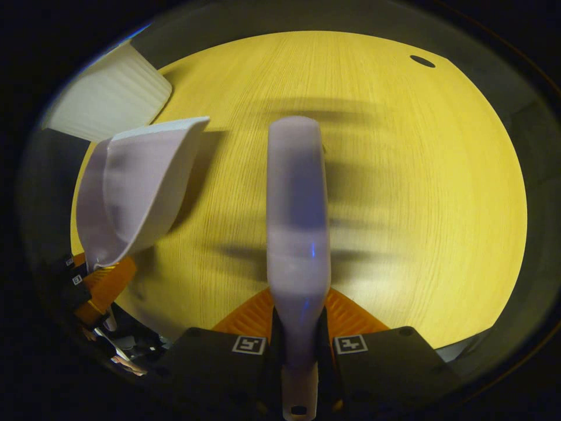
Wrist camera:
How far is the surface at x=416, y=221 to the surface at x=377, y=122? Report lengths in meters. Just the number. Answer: 0.110
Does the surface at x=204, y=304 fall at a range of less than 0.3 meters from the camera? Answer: yes
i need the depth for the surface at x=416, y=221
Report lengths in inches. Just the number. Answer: 4.9
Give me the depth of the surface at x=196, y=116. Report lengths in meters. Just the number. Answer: 0.190
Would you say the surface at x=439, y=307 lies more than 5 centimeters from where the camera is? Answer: yes
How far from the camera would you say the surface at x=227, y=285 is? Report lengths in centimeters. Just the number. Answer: 15.3
